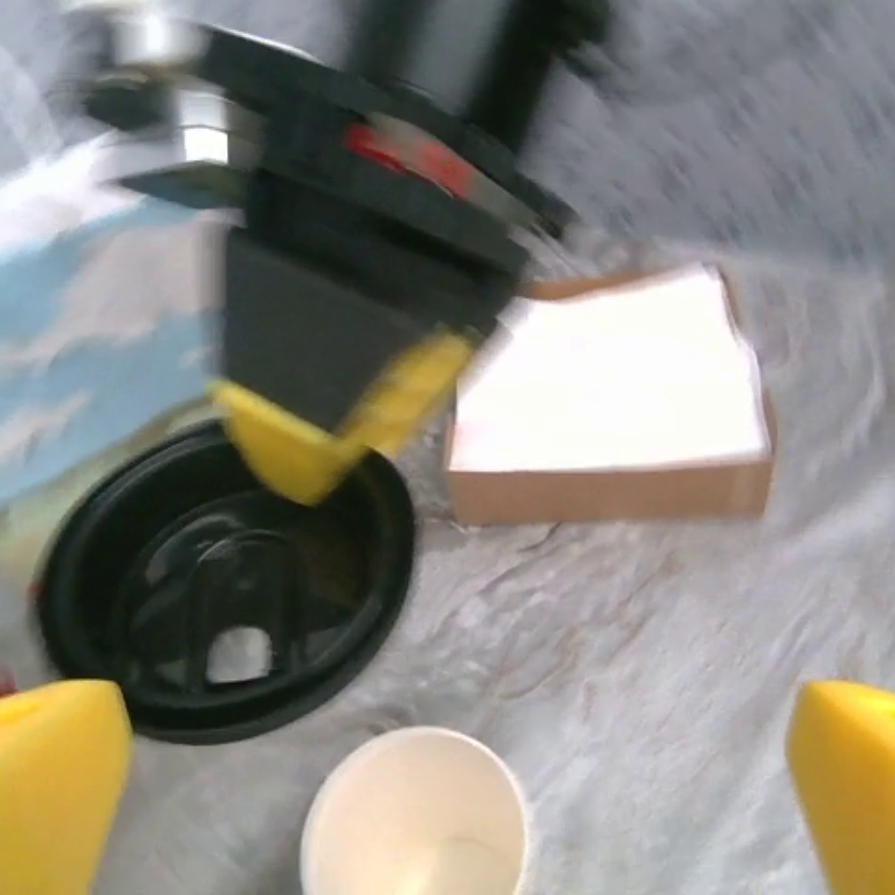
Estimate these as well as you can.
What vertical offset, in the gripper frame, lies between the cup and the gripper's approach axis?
down by 22.4cm
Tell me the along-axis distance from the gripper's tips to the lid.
9.4cm
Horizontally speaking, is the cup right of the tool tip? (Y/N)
N
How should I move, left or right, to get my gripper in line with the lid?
left
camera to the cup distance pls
33.1cm
